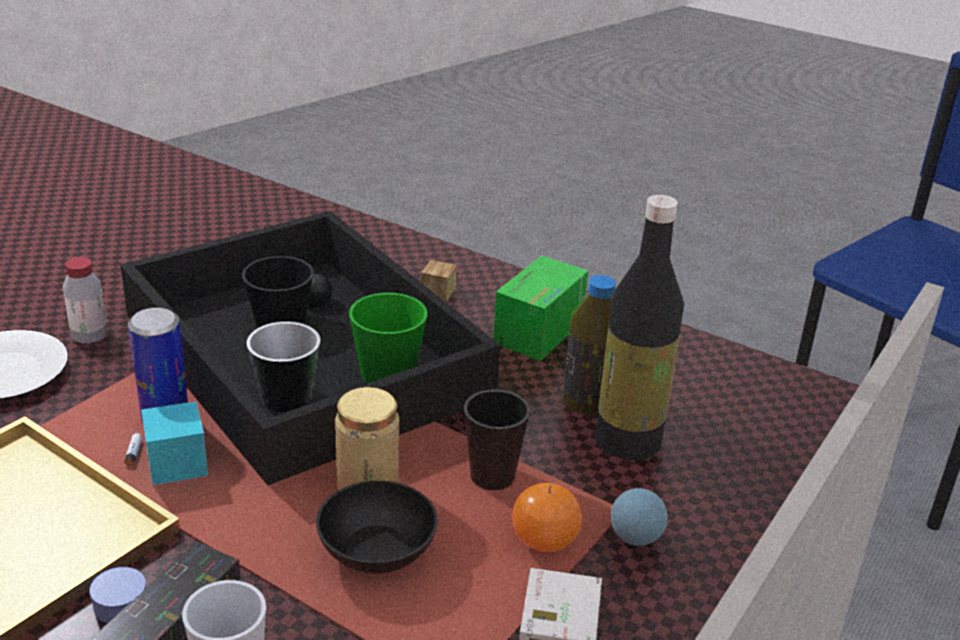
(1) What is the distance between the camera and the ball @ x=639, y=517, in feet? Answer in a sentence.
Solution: The depth is 3.7 ft.
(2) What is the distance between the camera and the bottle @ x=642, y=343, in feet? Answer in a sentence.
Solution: The depth is 3.9 ft.
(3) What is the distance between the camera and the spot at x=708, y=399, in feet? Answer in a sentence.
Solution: The depth is 4.5 ft.
